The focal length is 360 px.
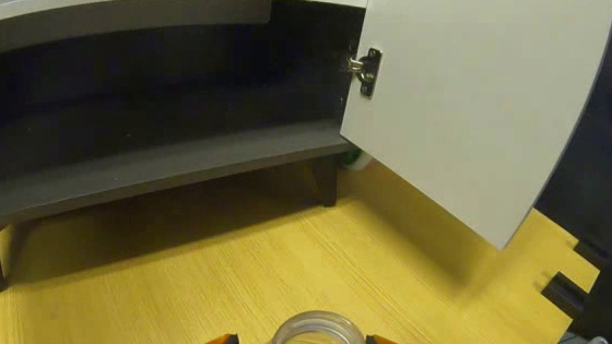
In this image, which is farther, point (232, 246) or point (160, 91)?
point (160, 91)

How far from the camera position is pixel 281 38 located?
516 millimetres

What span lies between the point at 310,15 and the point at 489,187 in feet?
1.122

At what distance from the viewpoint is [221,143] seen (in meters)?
0.363

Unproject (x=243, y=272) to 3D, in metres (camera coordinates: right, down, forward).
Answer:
(-0.067, 0.121, 0.352)

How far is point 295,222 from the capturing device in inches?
17.07

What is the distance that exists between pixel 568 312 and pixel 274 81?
1.929ft

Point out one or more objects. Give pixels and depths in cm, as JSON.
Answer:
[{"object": "grey-and-white cabinet", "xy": [129, 69], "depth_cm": 45.8}, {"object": "yellow wooden table", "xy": [129, 299], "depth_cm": 29.5}]

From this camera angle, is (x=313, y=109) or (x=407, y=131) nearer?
(x=407, y=131)

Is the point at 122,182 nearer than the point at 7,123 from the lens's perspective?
Yes

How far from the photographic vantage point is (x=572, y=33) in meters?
0.171

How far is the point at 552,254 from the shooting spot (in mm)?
431

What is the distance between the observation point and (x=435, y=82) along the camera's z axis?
11.21 inches

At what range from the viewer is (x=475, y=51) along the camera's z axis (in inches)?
9.60

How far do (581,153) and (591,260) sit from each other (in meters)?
0.803

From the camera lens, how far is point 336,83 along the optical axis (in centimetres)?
41.6

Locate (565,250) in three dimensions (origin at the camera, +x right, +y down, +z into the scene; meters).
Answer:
(0.428, 0.137, 0.444)

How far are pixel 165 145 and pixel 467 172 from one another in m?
0.293
